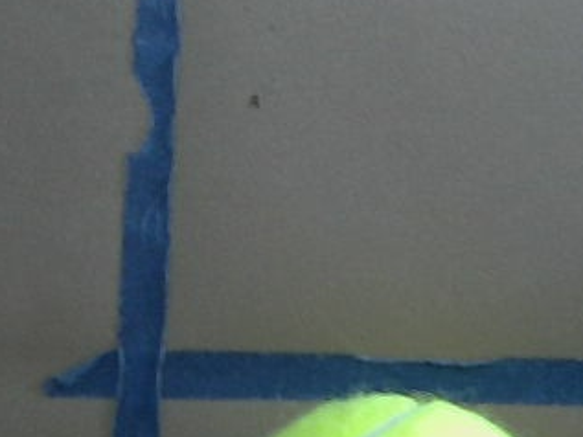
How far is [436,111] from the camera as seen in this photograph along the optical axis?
184 mm

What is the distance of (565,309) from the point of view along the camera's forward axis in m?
0.185

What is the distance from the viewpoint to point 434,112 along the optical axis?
0.605 feet

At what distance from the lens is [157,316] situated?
18.4 centimetres

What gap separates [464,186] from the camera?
184mm

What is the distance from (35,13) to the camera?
7.22 inches

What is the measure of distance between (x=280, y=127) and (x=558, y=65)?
0.208 ft

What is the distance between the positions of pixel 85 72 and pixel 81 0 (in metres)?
0.016

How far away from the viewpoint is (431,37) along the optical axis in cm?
18.4

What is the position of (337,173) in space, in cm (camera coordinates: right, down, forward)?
(1.0, -1.0, 18.4)

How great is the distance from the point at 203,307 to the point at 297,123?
0.144 feet

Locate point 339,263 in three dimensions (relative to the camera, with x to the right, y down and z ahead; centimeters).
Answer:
(1.0, 1.0, 18.4)

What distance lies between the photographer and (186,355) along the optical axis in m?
0.184

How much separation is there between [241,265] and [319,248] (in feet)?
0.055

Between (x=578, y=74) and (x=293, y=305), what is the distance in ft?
0.267

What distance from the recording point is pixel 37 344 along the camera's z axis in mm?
184

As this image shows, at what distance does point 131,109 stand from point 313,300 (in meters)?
0.057

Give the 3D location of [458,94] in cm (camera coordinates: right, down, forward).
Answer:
(3.7, -2.7, 18.4)
